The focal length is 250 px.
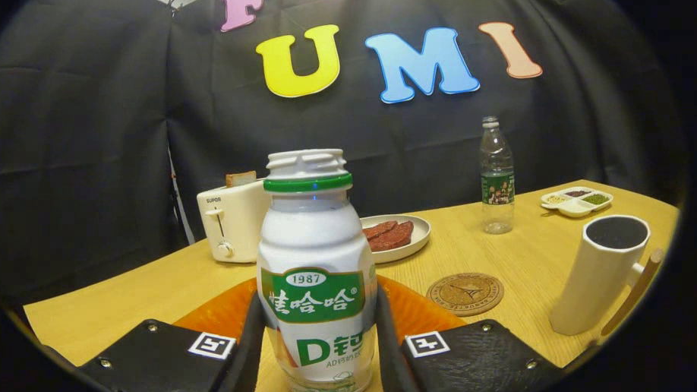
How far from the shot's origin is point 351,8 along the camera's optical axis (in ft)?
2.198

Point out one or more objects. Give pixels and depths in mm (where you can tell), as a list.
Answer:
- table (499, 260): 257 mm
- small tray (577, 200)
- cup (600, 273)
- orange plate (416, 314): 96 mm
- coaster (465, 293): 205 mm
- toaster (230, 222): 372 mm

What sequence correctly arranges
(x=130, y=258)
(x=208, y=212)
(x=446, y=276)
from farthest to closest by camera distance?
(x=130, y=258) > (x=208, y=212) > (x=446, y=276)

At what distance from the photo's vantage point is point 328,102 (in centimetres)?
71.5

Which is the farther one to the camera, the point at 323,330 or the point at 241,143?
the point at 241,143

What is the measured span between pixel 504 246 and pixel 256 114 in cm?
78.4

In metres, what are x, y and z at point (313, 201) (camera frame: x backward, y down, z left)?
(-0.095, 0.003, 0.013)

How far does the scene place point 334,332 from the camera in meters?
0.095

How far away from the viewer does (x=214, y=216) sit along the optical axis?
14.64 inches

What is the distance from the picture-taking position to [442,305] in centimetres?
19.8

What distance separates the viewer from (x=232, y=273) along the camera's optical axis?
342 millimetres

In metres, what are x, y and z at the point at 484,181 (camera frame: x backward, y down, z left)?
(-0.348, -0.021, -0.212)

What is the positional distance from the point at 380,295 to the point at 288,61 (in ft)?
2.827

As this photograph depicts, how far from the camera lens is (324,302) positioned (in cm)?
9.2

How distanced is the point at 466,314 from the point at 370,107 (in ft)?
2.220

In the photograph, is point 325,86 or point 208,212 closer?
point 208,212

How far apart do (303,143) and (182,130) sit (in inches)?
19.07

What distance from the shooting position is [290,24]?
2.292 ft
